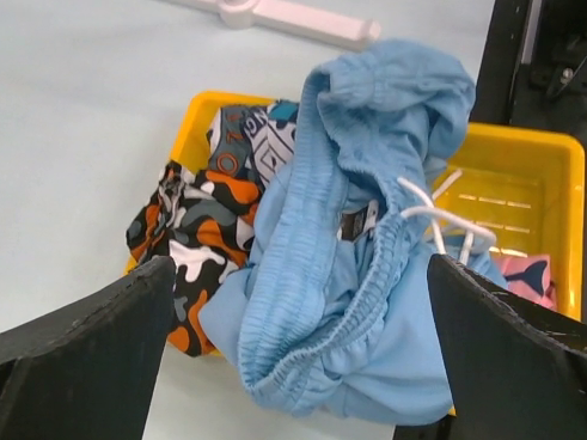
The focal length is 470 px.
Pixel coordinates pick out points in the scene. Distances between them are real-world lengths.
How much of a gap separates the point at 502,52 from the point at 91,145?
49.0 cm

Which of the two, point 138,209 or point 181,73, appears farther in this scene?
point 181,73

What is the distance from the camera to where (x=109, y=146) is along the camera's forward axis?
548 mm

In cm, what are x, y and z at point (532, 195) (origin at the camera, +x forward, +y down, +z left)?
(44.3, -2.4, -23.1)

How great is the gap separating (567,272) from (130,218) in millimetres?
420

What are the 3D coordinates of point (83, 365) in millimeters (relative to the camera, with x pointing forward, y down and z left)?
(90, 28, 40)

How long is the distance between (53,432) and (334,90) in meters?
0.266

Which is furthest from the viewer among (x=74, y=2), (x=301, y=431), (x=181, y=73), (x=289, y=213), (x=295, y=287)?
(x=74, y=2)

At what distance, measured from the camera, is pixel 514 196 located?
44.5 centimetres

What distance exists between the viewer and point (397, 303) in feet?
1.064

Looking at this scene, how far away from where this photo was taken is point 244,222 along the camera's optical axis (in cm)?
41.6

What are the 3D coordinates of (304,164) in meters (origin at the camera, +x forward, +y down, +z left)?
(0.360, -0.043, -0.008)

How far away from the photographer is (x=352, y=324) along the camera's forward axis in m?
0.294

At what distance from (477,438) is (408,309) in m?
0.217

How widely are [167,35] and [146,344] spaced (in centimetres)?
56.2

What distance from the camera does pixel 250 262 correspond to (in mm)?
361

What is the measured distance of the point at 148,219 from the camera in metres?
0.419

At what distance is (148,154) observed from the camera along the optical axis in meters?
0.535

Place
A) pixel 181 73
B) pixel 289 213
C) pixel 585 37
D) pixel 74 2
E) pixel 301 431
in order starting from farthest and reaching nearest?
pixel 74 2, pixel 181 73, pixel 585 37, pixel 301 431, pixel 289 213

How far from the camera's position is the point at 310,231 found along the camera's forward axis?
343mm

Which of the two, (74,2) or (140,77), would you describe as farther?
(74,2)

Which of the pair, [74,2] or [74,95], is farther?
[74,2]

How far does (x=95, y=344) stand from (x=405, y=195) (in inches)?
10.87
